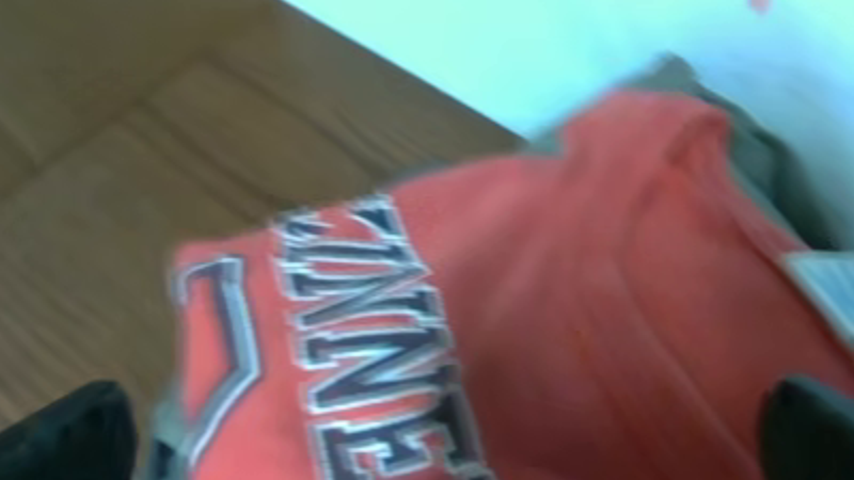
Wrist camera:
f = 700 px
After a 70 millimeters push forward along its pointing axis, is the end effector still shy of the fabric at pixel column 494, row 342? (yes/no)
Yes.
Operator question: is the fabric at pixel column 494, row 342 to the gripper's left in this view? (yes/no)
No.
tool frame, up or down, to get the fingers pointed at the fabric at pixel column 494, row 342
Down.
